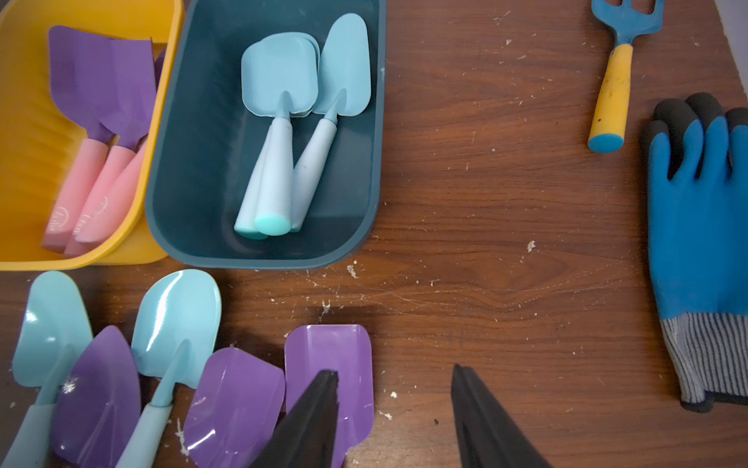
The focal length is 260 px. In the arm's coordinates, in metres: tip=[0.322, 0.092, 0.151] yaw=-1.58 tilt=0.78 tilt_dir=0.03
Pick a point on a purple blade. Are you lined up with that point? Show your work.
Purple blade: pixel (237, 400)
Spot straight below the gripper: (395, 353)
Offset right in the image ≈ -0.123 m
Offset up in the image ≈ -0.032 m
Image right, in the arm's axes = (cos(yaw), sin(yaw)) = (cos(-1.58), sin(-1.58)) = (-0.009, -1.000)
Image up, in the arm's axes = (-sin(yaw), cos(yaw)) = (1.000, -0.009)
Move = offset right × image right + offset up × image up = -0.123 × (-0.009, -1.000) + (-0.032) × (1.000, -0.009) = (-0.031, 0.123) m
Goal = tip + move = (0.322, 0.092) + (-0.031, 0.123) = (0.291, 0.215) m
Distance to move = √((-0.031)² + 0.123²) = 0.127 m
Lined up (within 0.02 m)? 0.127 ≥ 0.02, so no
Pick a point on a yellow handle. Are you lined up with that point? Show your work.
Yellow handle: pixel (611, 109)
Spot straight below the gripper: (395, 353)
Offset right in the image ≈ 0.200 m
Offset up in the image ≈ 0.198 m
Image right, in the arm's axes = (cos(yaw), sin(yaw)) = (cos(-1.58), sin(-1.58)) = (-0.009, -1.000)
Image up, in the arm's axes = (-sin(yaw), cos(yaw)) = (1.000, -0.009)
Move = offset right × image right + offset up × image up = 0.200 × (-0.009, -1.000) + 0.198 × (1.000, -0.009) = (0.196, -0.202) m
Goal = tip + move = (0.322, 0.092) + (0.196, -0.202) = (0.518, -0.110) m
Distance to move = √(0.196² + (-0.202)²) = 0.281 m
Lined up (within 0.02 m)? 0.281 ≥ 0.02, so no
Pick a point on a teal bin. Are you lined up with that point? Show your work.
Teal bin: pixel (211, 133)
Spot straight below the gripper: (395, 353)
Offset right in the image ≈ -0.164 m
Offset up in the image ≈ 0.172 m
Image right, in the arm's axes = (cos(yaw), sin(yaw)) = (cos(-1.58), sin(-1.58)) = (-0.009, -1.000)
Image up, in the arm's axes = (-sin(yaw), cos(yaw)) = (1.000, -0.009)
Move = offset right × image right + offset up × image up = -0.164 × (-0.009, -1.000) + 0.172 × (1.000, -0.009) = (0.173, 0.162) m
Goal = tip + move = (0.322, 0.092) + (0.173, 0.162) = (0.495, 0.254) m
Distance to move = √(0.173² + 0.162²) = 0.237 m
Lined up (within 0.02 m)? 0.237 ≥ 0.02, so no
